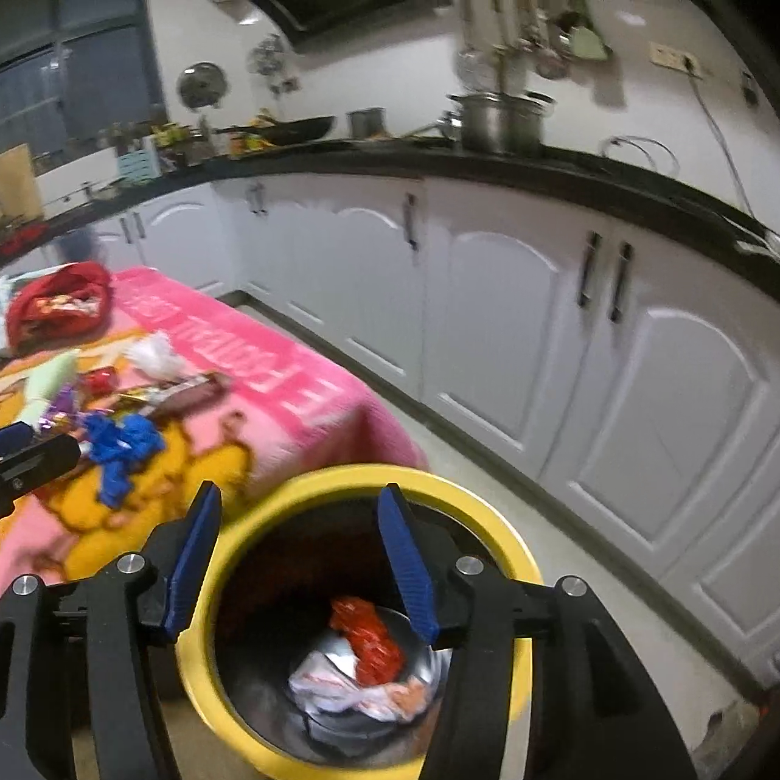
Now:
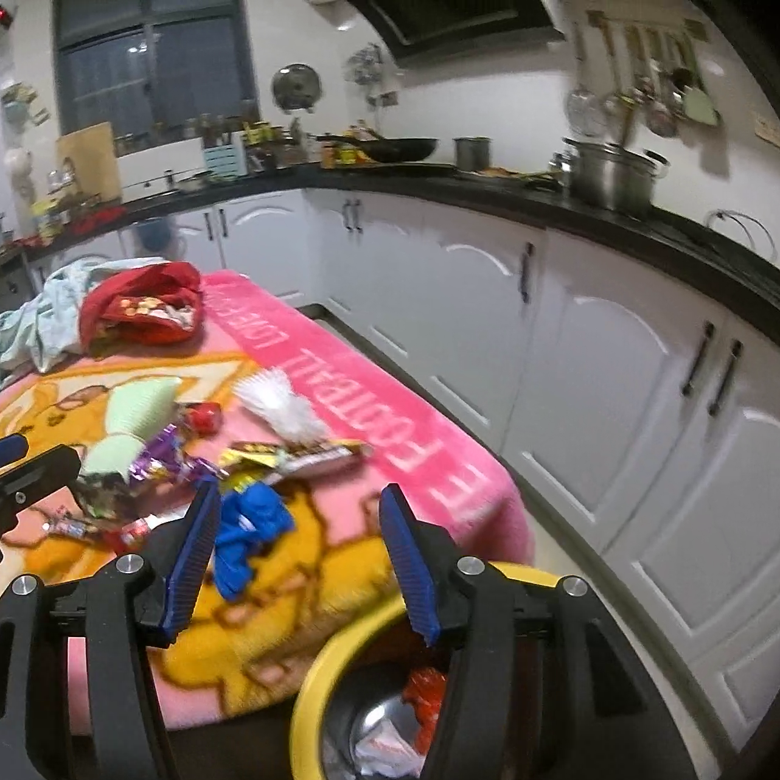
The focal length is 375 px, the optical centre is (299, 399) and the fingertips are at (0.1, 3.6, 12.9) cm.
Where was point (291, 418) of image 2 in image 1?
[158, 359]
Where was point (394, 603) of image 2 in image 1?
[263, 510]
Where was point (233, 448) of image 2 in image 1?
[118, 393]
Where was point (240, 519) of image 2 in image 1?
[118, 443]
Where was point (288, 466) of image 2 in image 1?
[157, 398]
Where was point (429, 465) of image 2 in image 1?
[285, 385]
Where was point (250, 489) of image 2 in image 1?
[126, 419]
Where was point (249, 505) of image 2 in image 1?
[125, 430]
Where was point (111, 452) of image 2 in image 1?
[28, 416]
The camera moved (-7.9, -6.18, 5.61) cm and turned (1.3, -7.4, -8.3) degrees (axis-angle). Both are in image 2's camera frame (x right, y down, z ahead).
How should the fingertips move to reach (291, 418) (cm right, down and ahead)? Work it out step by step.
In image 1: (158, 359)
Lens distortion: too large to triangulate
Estimated depth ≈ 29.2 cm
Right of the camera = (x - centre x) · depth / focal length = (291 - 299) · 29.2 / 375 = -0.6 cm
Down from the camera = (y - centre y) · depth / focal length = (418 - 399) · 29.2 / 375 = 1.5 cm
Offset = (right, down, depth) - fingertips = (-0.6, 1.5, 29.2) - (0.1, 3.6, 12.9) = (-0.7, -2.1, 16.3) cm
Would the fingertips close on that exact spot? no
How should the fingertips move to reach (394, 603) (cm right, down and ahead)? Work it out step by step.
In image 1: (263, 510)
Lens distortion: too large to triangulate
Estimated depth ≈ 25.6 cm
Right of the camera ≈ 7.5 cm
Down from the camera ≈ 16.1 cm
Offset = (right, down, depth) - fingertips = (7.5, 16.1, 25.6) - (0.1, 3.6, 12.9) = (7.4, 12.5, 12.7) cm
Would the fingertips close on that exact spot? no
